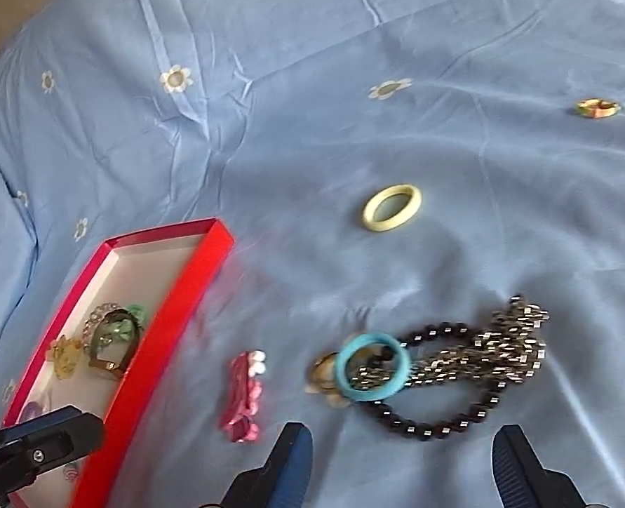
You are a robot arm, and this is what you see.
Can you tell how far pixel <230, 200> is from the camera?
44.4 centimeters.

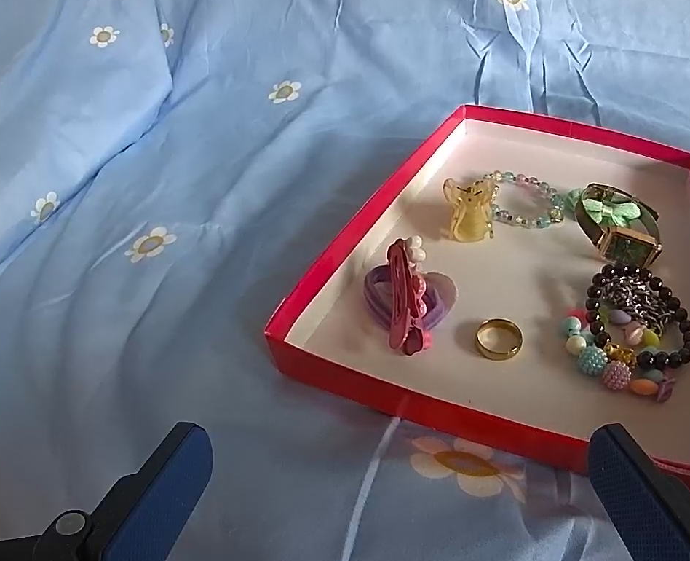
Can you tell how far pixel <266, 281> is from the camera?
28.4 centimeters.

